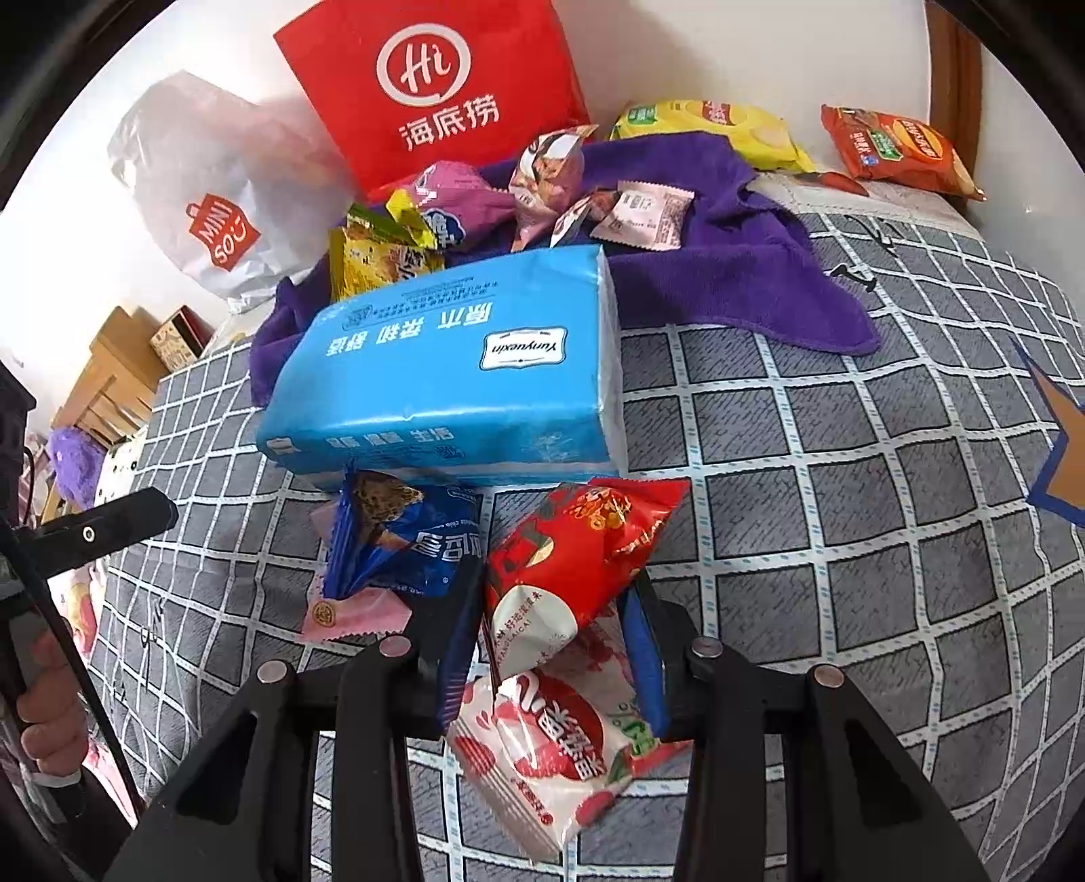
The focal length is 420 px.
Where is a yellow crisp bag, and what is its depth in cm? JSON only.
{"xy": [755, 133], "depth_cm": 25.1}
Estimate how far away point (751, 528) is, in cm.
13.7
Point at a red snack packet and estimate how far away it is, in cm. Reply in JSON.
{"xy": [570, 558], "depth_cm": 9.5}
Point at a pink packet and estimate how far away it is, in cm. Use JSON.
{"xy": [548, 176], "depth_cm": 19.8}
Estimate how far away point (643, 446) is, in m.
0.17
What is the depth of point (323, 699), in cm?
6.3
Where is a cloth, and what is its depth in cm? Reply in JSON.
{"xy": [860, 497], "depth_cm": 12.8}
